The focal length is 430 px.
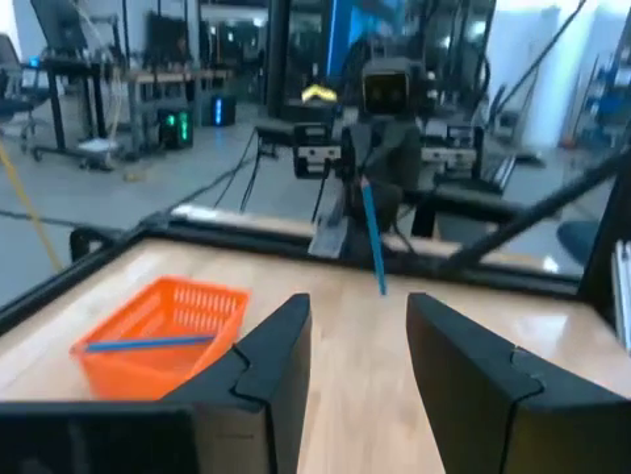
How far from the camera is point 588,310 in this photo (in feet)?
2.034

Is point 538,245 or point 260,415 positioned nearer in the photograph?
point 260,415

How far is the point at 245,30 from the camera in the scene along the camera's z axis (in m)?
5.085

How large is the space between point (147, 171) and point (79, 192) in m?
0.786

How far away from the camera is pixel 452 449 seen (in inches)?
3.10

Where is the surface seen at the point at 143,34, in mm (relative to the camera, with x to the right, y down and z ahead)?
(-1842, -2169, 4587)

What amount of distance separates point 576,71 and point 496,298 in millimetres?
5140

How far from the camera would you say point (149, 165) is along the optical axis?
4.261 meters

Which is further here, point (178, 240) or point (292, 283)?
point (178, 240)

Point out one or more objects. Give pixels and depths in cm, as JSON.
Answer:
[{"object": "blue pen", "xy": [143, 344], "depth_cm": 41.5}]

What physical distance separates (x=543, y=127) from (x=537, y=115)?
164mm

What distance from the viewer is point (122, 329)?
429 millimetres

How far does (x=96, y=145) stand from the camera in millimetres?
4114

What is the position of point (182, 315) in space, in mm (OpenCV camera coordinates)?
(-154, 90, 494)

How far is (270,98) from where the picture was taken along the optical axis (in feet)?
3.804

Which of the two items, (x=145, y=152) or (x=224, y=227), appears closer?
(x=224, y=227)

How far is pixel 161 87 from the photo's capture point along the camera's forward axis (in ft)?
15.584

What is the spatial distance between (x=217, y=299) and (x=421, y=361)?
41.4 cm
